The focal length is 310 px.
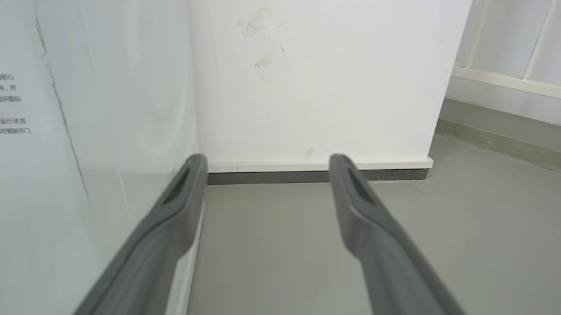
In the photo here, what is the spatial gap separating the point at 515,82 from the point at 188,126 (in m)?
1.337

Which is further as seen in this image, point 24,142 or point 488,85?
point 488,85

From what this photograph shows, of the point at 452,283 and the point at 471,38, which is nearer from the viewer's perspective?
the point at 452,283

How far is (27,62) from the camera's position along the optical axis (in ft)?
0.523

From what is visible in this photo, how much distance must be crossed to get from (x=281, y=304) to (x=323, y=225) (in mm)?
255

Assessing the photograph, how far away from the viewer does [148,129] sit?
1.166 feet

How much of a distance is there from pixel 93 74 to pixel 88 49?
0.018 m

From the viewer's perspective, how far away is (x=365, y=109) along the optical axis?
880 mm

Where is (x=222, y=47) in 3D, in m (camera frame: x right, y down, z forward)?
(-0.147, -0.277, 0.765)

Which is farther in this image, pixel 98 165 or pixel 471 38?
pixel 471 38

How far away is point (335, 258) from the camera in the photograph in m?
0.729

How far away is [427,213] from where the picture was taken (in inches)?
34.87

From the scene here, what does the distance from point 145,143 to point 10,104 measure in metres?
0.177

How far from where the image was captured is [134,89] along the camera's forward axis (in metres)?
0.307

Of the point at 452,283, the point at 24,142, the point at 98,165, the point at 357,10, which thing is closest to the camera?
the point at 24,142

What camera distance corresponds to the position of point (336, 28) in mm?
766

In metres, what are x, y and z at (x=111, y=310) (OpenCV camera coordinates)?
(-0.033, 0.030, 0.059)

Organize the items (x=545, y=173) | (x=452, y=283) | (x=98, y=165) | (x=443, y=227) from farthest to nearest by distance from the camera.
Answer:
(x=545, y=173), (x=443, y=227), (x=452, y=283), (x=98, y=165)

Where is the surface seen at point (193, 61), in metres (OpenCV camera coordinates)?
(-0.222, -0.248, 0.775)

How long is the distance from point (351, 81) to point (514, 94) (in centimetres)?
94.6

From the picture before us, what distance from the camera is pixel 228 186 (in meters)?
0.957

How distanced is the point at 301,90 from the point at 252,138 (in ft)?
0.639

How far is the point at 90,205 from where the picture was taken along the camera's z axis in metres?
0.216
